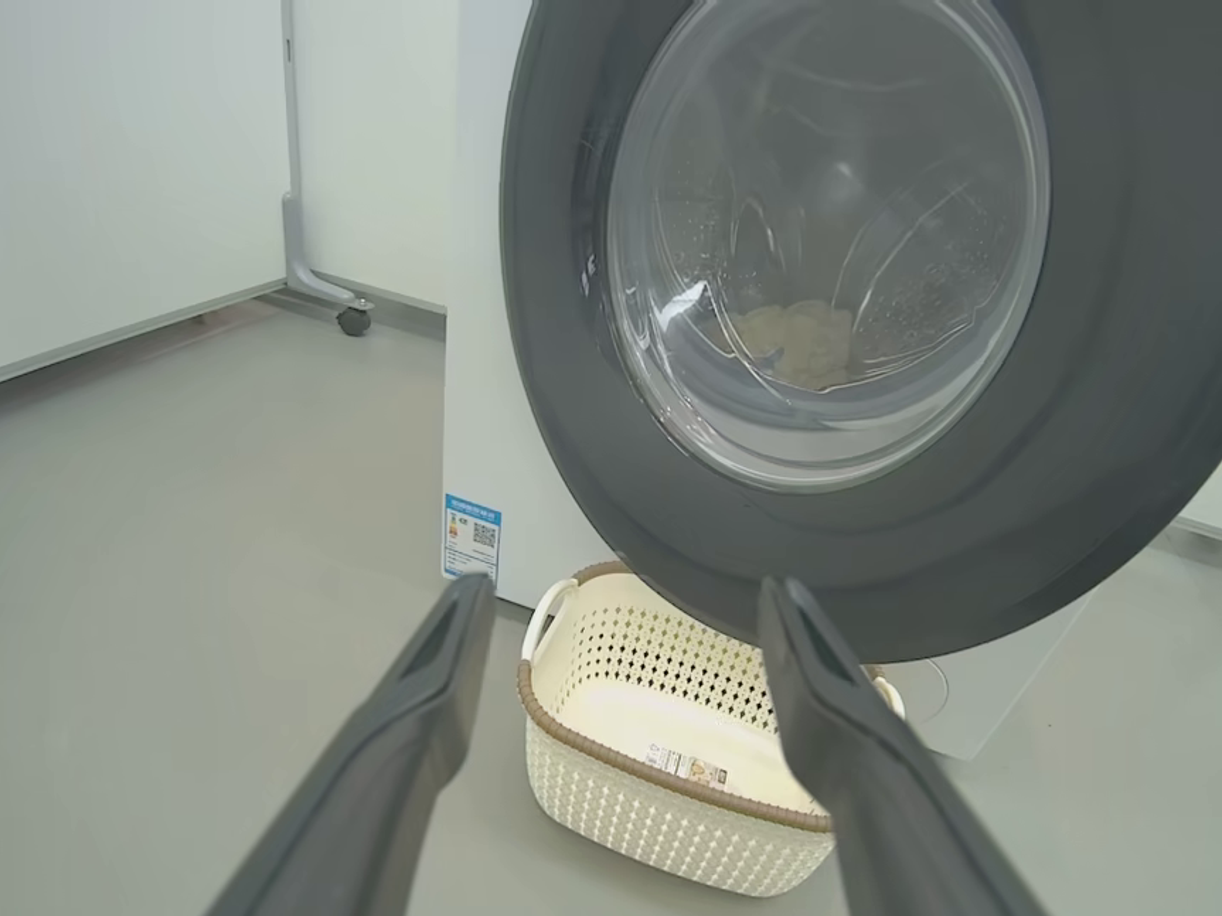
Give me the longest visible dimension of the clothes.
10.6 cm.
Quick one: is the clothes under 2.5 cm wide? Answer yes or no.
No.
So how far away from us is the clothes in this picture?
56.0 cm.
